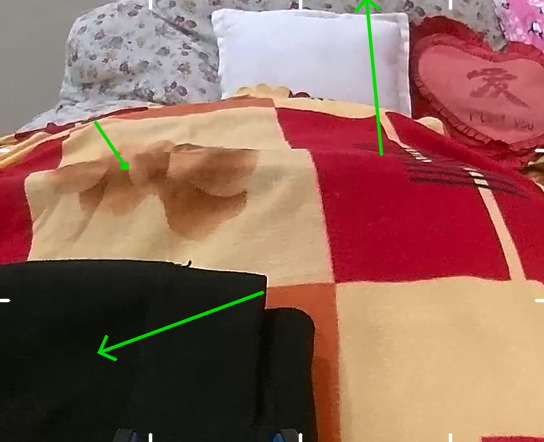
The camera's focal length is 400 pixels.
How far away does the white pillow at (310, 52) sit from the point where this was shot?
Approx. 747 mm.

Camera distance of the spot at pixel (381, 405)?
Approx. 190 mm.

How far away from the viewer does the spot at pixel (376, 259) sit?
Approx. 257 mm.

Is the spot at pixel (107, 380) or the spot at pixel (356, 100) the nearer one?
The spot at pixel (107, 380).

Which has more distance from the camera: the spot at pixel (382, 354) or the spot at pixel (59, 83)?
The spot at pixel (59, 83).

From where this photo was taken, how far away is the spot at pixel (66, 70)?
Approx. 902 mm.

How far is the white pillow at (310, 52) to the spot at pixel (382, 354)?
Approx. 673 mm.

